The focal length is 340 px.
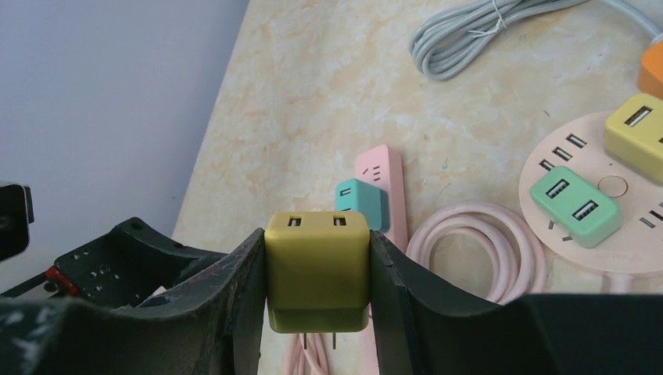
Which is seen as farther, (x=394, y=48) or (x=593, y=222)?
(x=394, y=48)

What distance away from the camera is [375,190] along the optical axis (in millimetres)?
300

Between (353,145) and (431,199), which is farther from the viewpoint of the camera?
(353,145)

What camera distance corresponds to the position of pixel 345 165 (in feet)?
1.321

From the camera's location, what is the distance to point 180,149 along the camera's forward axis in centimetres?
67.7

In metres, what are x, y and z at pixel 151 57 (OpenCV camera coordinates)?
(-0.334, -0.245, 0.621)

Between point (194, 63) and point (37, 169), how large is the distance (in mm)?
328

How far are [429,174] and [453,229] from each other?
6.2 cm

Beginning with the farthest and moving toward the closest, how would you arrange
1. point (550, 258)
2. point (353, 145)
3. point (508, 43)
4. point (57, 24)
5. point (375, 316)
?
1. point (57, 24)
2. point (353, 145)
3. point (508, 43)
4. point (550, 258)
5. point (375, 316)

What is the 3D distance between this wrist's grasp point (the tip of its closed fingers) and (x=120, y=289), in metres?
0.140

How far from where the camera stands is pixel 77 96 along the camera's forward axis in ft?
1.799

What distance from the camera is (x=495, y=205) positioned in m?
0.275

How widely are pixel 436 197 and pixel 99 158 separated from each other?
1.867 feet

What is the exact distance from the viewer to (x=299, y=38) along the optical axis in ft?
1.774

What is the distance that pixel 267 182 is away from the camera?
0.492 metres

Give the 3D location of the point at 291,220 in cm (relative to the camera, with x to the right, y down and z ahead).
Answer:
(-1.6, 1.2, 13.5)

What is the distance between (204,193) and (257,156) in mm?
148

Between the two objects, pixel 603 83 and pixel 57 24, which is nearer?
pixel 603 83

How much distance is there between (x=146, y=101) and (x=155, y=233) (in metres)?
0.494

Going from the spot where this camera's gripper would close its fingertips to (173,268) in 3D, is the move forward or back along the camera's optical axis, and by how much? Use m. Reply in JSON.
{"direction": "forward", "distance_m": 0.066}

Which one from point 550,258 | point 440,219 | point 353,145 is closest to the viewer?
point 550,258

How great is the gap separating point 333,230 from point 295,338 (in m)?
0.290

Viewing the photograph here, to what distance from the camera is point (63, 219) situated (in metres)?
0.553

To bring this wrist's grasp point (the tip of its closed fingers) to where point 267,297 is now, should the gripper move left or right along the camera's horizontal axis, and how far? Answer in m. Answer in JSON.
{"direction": "left", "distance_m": 0.021}

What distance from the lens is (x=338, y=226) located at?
0.129 m

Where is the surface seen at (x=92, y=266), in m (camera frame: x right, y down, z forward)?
(-0.142, 0.045, 0.198)

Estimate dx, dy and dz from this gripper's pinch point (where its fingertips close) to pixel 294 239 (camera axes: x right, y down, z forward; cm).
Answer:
(-1.0, -0.2, -2.5)
